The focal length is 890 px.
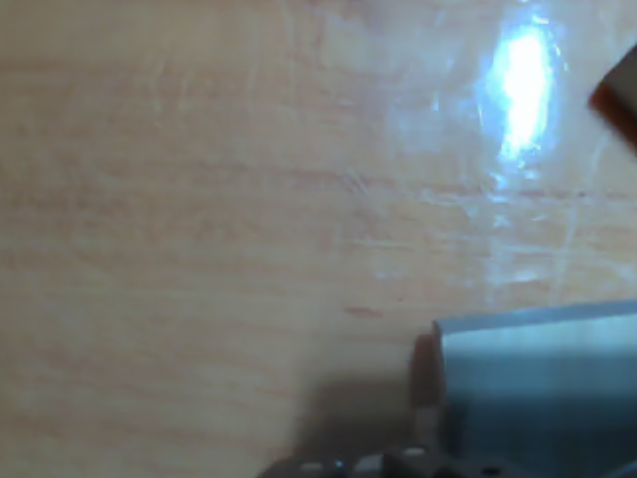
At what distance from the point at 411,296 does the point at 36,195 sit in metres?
0.13

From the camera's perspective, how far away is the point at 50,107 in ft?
1.05

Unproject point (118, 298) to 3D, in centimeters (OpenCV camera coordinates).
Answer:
(-6.8, 2.0, 31.8)

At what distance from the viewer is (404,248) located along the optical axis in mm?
304

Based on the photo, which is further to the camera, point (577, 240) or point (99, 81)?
point (99, 81)

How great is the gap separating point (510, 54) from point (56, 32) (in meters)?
0.16

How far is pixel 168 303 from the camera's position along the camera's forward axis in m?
0.32

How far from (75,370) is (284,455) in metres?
0.08

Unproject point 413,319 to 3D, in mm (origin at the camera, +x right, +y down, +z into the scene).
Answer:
(33, 28, 305)

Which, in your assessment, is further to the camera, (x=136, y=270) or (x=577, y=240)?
(x=136, y=270)

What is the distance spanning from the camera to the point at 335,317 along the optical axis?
1.011ft

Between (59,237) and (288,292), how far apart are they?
8.1 cm

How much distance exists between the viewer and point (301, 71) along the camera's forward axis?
0.31 metres

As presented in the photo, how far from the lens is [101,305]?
0.32m

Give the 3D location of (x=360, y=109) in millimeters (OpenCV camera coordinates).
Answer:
(14, -45, 305)

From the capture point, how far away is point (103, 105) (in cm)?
31.7

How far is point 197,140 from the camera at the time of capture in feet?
1.03

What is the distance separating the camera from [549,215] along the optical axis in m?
0.30

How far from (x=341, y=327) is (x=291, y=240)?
0.113 feet

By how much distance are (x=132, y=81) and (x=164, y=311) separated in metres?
0.08
